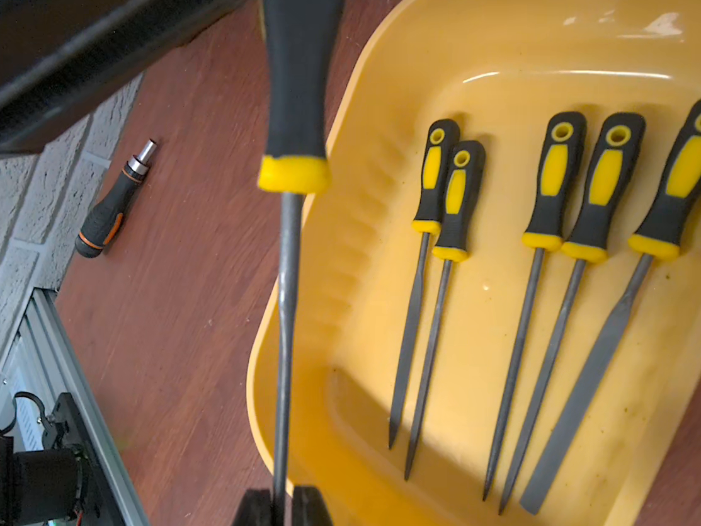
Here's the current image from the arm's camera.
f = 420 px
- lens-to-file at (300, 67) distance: 6.6cm
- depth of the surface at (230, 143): 38.4cm
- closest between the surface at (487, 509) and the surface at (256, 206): the surface at (487, 509)
